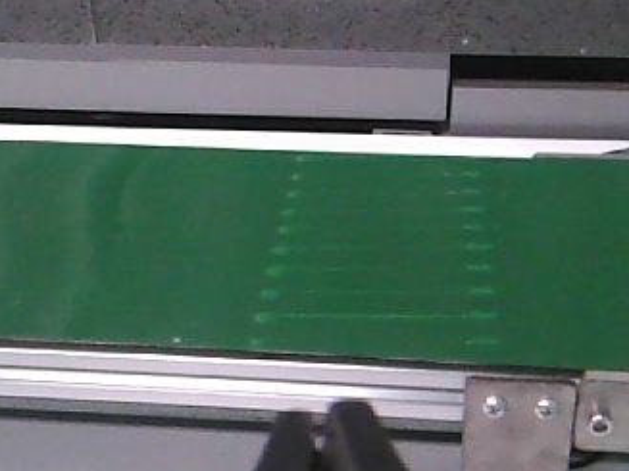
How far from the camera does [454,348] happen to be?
29.8cm

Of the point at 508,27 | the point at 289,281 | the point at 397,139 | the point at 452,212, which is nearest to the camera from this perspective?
the point at 289,281

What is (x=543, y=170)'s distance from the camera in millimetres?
402

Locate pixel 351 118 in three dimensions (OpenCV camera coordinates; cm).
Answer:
(2.4, -7.8, 62.1)

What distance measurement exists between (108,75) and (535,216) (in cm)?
35.3

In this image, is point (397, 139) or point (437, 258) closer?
point (437, 258)

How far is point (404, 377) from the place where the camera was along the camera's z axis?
29.5 centimetres

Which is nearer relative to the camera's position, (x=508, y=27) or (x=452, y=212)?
(x=452, y=212)

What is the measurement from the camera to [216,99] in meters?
0.625

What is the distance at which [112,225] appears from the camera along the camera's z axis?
14.69 inches

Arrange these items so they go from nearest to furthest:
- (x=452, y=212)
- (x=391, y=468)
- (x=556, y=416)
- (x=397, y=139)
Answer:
(x=391, y=468)
(x=556, y=416)
(x=452, y=212)
(x=397, y=139)

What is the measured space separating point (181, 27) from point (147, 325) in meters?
0.320

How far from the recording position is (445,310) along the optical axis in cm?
31.5

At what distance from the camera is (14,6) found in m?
0.599

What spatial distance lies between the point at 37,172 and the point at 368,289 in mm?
171

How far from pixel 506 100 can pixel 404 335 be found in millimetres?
327

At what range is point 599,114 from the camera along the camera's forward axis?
0.590 metres

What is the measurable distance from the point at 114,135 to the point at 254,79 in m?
0.098

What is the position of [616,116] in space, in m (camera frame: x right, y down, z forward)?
(0.190, -0.075, 0.589)

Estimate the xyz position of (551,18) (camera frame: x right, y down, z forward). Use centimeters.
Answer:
(13.9, -12.8, 55.2)

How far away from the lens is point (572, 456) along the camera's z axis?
0.305 meters

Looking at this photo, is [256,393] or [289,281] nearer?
[256,393]
